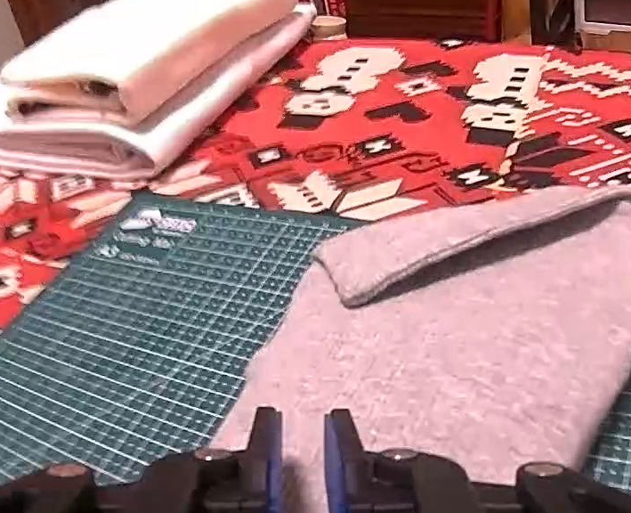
the point at column 203, row 135 depth value ... 49.1 centimeters.
point-to-point distance the point at column 203, row 135–the point at column 242, row 350 ... 24.1 centimeters.
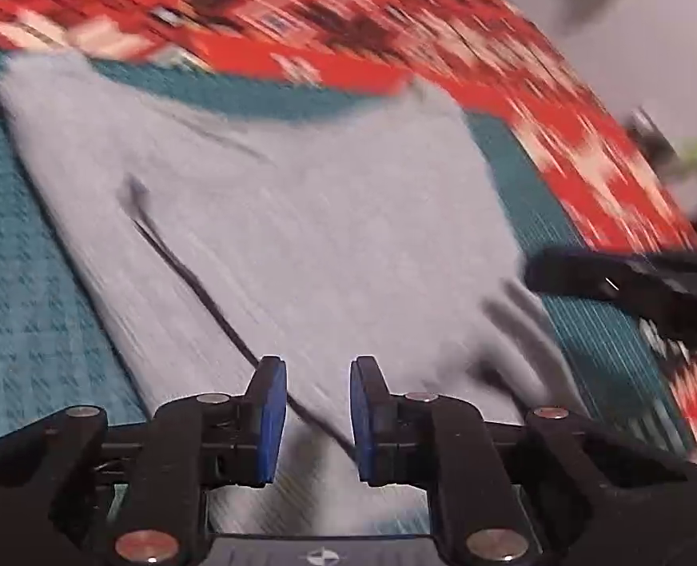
the point at column 424, row 66 depth value ... 46.6 centimeters.
point-to-point distance the point at column 424, row 66–the point at column 694, row 183 ... 113.4 centimeters.
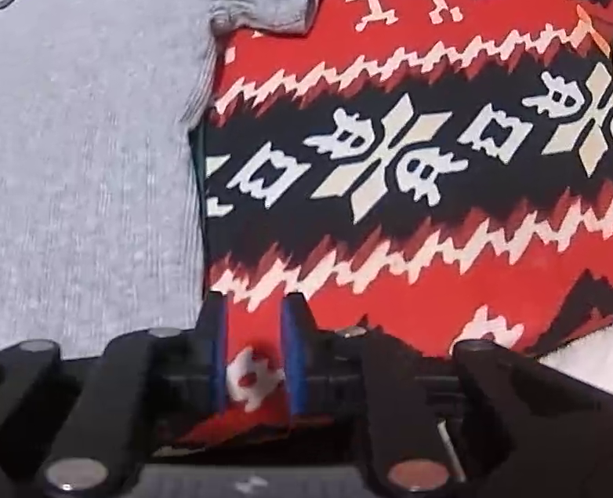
the point at column 246, row 439 depth value ... 20.6 centimeters.
point-to-point distance the point at column 563, row 159–the point at column 170, row 314 ... 17.5 centimeters.
